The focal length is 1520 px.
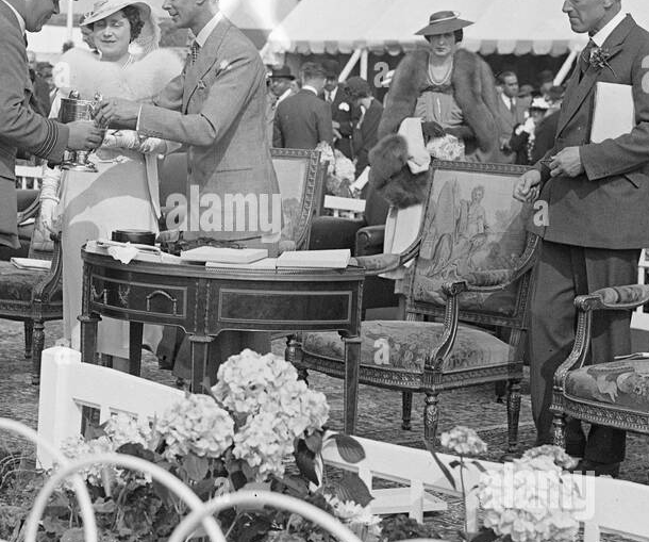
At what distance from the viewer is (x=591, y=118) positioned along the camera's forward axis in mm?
5043

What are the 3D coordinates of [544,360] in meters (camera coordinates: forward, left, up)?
(5.16, -0.73, -0.30)

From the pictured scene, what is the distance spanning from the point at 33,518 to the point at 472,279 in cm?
379

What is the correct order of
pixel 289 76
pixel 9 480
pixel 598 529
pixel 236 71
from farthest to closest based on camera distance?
pixel 289 76 → pixel 236 71 → pixel 9 480 → pixel 598 529

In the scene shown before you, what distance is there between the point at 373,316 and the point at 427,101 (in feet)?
3.27

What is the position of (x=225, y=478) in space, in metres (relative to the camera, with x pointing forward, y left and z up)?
(2.64, 0.17, -0.36)

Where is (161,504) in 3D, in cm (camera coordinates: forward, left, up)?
(278, 30, -43)

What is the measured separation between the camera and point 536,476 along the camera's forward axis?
7.91 feet

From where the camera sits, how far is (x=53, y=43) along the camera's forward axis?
16623 mm

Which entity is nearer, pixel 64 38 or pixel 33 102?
pixel 33 102

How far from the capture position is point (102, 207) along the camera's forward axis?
17.4 feet

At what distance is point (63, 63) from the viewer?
547cm

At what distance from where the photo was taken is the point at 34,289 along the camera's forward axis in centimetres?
630

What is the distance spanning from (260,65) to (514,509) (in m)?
2.38

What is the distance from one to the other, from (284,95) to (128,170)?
26.7 feet

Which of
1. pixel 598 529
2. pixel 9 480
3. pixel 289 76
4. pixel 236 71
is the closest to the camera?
pixel 598 529

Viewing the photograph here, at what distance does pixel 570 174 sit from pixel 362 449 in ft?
7.55

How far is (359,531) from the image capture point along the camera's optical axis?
2702 mm

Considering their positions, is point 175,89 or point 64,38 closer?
point 175,89

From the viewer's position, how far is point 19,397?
6.22 m

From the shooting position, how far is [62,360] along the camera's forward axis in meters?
3.27

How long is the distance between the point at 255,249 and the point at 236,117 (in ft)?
1.34

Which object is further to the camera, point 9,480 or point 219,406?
point 9,480
